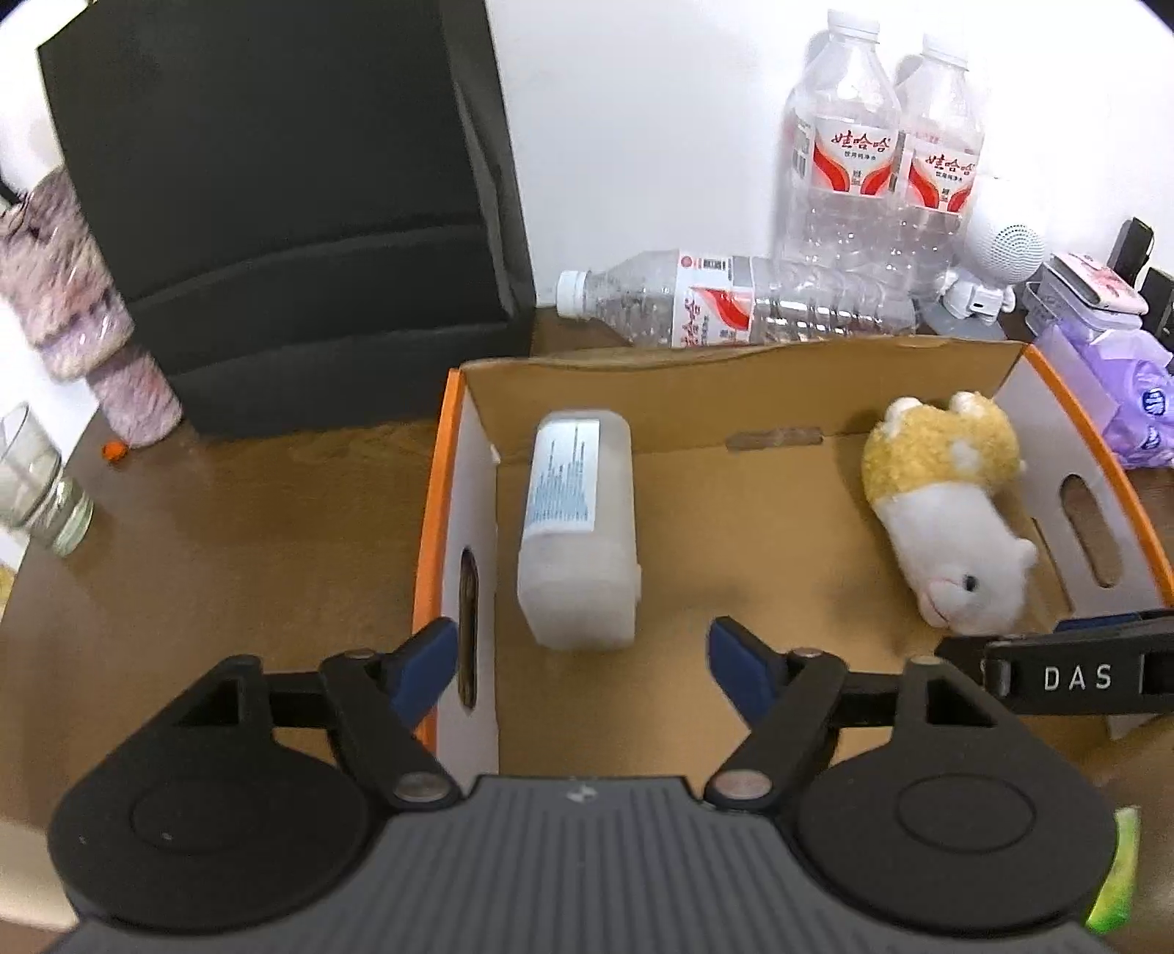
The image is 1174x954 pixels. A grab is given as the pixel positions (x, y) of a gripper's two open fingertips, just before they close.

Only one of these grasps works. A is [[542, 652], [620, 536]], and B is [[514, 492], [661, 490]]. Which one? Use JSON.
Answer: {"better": "B", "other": "finger_hits_object"}

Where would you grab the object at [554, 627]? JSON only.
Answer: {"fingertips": [[514, 530], [662, 529]]}

